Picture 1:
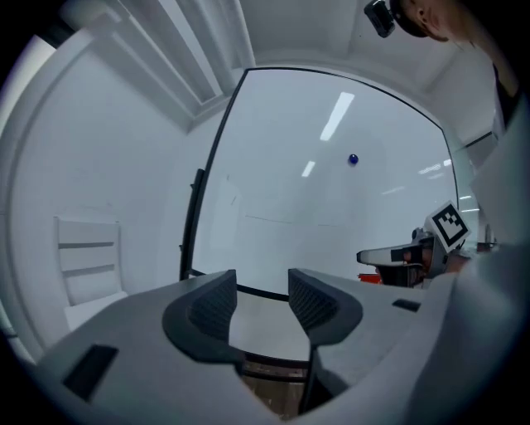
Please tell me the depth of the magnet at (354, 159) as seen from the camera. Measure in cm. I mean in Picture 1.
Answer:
31.6 cm
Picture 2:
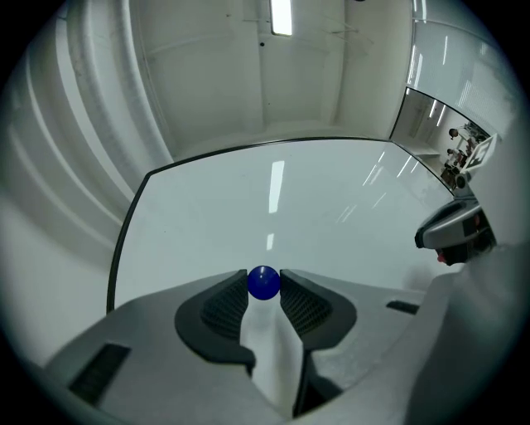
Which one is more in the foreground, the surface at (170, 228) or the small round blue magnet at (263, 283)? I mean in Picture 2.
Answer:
the small round blue magnet at (263, 283)
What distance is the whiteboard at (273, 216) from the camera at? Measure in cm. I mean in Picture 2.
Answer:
18.6 cm
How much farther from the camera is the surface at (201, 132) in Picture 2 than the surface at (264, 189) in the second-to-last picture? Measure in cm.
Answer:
119.7 cm
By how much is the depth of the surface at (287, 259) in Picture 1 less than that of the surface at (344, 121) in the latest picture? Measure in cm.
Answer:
168.5 cm
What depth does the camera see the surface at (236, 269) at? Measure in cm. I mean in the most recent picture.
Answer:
13.9 cm
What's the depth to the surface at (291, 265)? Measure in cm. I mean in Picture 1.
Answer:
31.8 cm
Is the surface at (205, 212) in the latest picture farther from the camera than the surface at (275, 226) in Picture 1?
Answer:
no
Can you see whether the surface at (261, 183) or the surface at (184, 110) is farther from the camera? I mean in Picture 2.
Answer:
the surface at (184, 110)
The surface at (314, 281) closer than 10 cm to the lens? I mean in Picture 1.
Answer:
yes
